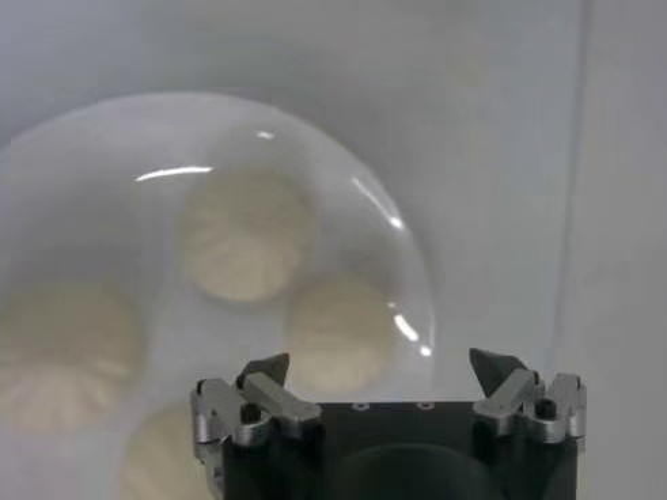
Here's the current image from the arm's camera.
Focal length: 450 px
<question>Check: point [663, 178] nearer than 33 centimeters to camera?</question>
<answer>nope</answer>
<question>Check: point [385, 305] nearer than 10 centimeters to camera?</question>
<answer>nope</answer>
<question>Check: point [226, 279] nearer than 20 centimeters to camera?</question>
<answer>nope</answer>
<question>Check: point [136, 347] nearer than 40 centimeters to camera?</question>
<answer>yep</answer>
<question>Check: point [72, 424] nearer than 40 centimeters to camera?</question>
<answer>yep</answer>
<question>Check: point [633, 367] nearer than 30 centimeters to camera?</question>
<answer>nope</answer>
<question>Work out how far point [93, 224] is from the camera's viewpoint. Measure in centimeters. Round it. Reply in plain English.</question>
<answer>The distance from the camera to point [93, 224] comes out to 26 centimeters.</answer>
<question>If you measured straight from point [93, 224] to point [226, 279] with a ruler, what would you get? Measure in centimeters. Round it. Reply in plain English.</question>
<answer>The actual distance between point [93, 224] and point [226, 279] is close to 8 centimeters.</answer>
